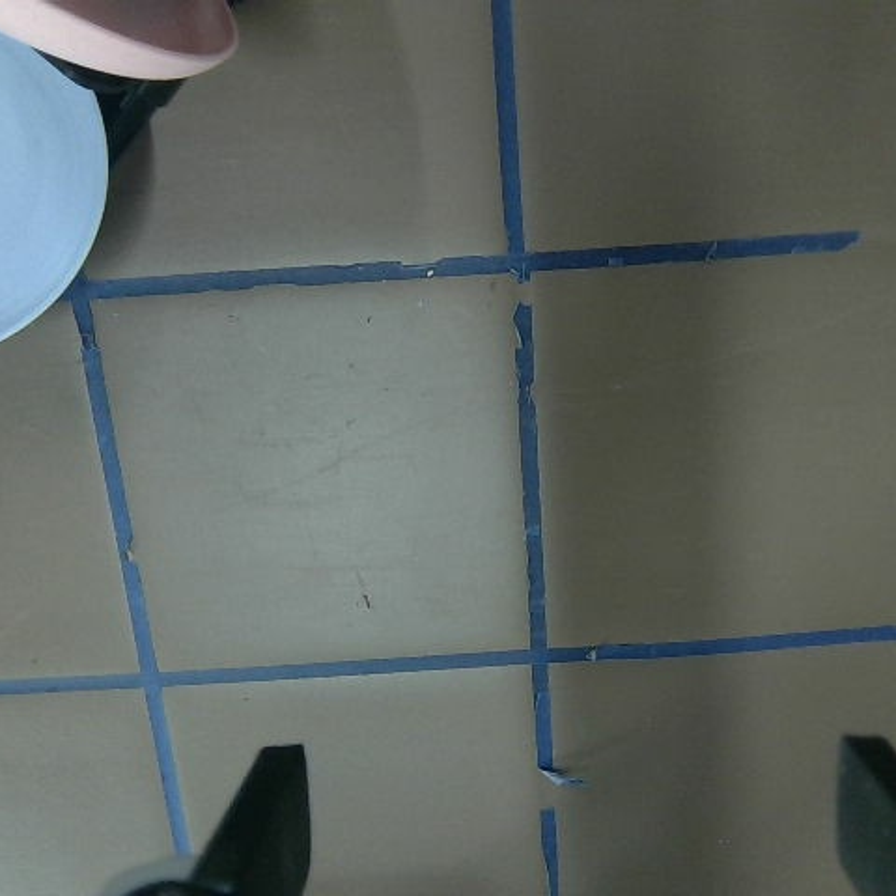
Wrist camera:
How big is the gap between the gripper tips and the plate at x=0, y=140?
17.4 inches
